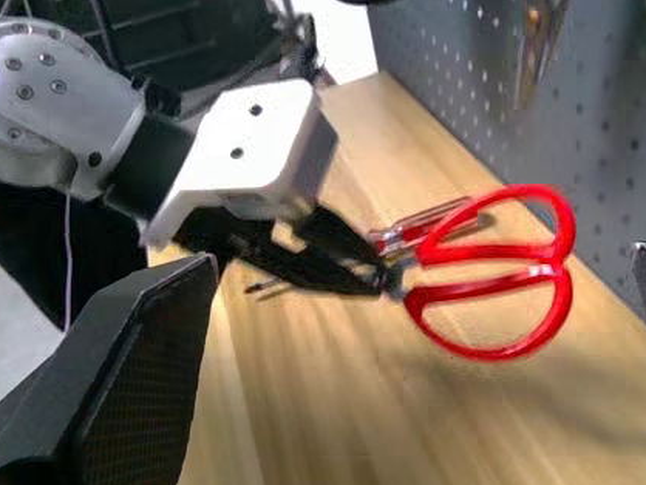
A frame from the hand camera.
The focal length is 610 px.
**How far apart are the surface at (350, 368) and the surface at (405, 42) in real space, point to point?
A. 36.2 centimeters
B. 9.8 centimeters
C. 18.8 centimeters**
A.

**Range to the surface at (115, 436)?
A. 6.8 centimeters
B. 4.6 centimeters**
A.

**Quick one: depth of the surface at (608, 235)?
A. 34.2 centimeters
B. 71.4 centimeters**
A.

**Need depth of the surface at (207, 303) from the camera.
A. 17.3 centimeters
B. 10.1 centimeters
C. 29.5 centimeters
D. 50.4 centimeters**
B.

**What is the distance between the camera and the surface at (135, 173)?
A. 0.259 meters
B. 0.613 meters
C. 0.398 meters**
A.

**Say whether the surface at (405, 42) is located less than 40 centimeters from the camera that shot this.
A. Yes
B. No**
B.

